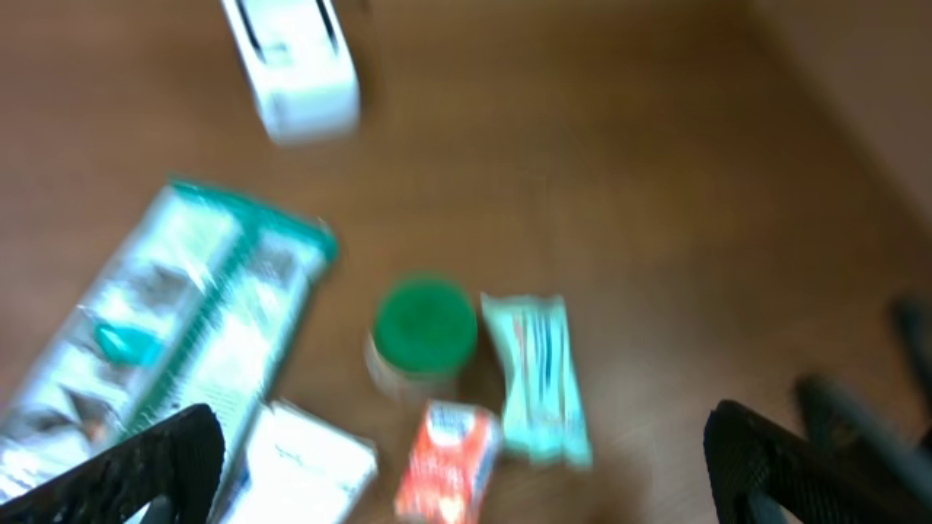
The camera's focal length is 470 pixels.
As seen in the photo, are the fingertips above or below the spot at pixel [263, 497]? The fingertips appear above the spot at pixel [263, 497] in the photo.
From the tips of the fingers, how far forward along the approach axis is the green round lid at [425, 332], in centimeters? Looks like 17.8 centimeters.
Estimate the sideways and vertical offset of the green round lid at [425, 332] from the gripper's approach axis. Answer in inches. You'd move 1.0 inches to the left and 3.9 inches down.
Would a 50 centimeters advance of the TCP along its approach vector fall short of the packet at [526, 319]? nope
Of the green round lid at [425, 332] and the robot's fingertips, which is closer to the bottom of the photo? The robot's fingertips are nearer the bottom of the photo than the green round lid at [425, 332].
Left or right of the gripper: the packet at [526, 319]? Right for the packet at [526, 319].
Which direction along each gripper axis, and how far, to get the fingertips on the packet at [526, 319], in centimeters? The TCP reaches the packet at [526, 319] after a tool-frame translation of 4.7 centimeters to the right, 13.1 centimeters down and 24.3 centimeters forward.
